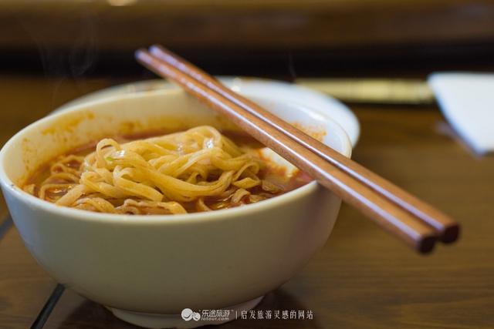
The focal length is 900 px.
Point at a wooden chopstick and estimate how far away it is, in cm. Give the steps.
Location: (305, 160)
Edges: (138, 52), (432, 243)
Size in pixels = √((432 − 138)² + (243 − 52)²) = 351 px
Actual size ≈ 15.6 cm
Distance = focal length × actual size ÷ size in pixels = 900 × 15.6 ÷ 351 = 40.0 cm
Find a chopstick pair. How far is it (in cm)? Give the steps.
Location: (312, 156)
Edges: (138, 50), (448, 242)
Size in pixels = √((448 − 138)² + (242 − 50)²) = 365 px
Actual size ≈ 16.3 cm
Distance = focal length × actual size ÷ size in pixels = 900 × 16.3 ÷ 365 = 40.2 cm
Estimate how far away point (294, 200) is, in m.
0.402
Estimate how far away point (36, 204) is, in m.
0.404
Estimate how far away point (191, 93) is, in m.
0.540
